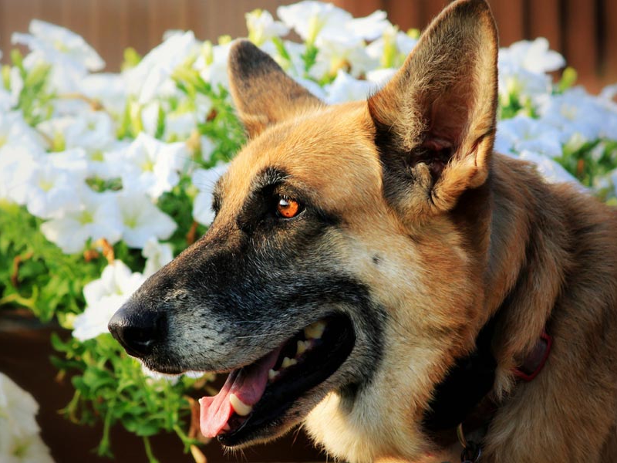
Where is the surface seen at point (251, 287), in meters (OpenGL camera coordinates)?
(-0.17, -0.17, -2.40)

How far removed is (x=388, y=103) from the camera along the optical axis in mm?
2399

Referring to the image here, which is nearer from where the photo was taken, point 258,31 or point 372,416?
point 372,416

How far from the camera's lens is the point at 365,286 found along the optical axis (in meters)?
2.37

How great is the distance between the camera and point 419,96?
2.32 m

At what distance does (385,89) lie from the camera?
2.39m

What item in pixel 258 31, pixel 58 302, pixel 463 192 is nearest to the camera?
pixel 463 192

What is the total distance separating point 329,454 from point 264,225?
32.6 inches

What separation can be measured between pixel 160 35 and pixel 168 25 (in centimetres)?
17

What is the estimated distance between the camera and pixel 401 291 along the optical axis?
2347 mm

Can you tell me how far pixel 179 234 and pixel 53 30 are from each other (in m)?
1.46

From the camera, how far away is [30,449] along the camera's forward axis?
3.01 m

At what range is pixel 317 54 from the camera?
155 inches

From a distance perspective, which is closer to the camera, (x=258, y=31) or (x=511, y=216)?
(x=511, y=216)

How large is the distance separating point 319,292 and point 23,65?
2.14m

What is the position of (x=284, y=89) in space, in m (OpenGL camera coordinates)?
(-0.10, 0.57, -3.20)

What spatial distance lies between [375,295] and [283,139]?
632mm

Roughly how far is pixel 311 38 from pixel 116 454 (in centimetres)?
213

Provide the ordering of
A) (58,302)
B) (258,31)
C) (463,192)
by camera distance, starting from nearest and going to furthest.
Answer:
(463,192), (58,302), (258,31)

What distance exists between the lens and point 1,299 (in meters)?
3.11

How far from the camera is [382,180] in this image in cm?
243

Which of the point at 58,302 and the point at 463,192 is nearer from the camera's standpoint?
the point at 463,192

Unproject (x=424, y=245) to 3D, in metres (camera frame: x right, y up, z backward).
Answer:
(0.34, -0.04, -2.34)
